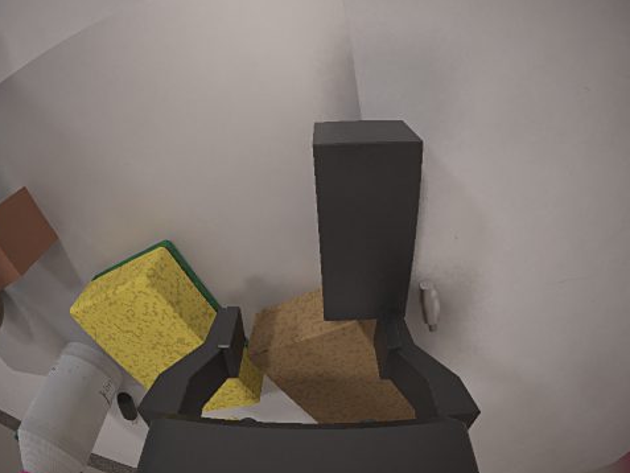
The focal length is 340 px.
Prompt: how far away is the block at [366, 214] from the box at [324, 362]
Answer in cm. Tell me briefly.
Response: About 8.7 centimetres.

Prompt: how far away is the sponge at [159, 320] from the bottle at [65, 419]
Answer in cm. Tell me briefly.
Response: About 13.3 centimetres.

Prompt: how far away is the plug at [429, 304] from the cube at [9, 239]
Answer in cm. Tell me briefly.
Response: About 23.7 centimetres.

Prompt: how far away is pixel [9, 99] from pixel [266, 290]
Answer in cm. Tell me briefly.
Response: About 18.8 centimetres.

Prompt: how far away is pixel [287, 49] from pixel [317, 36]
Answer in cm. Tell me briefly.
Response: About 1.3 centimetres.

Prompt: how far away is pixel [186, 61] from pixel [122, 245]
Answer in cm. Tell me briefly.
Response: About 10.9 centimetres.

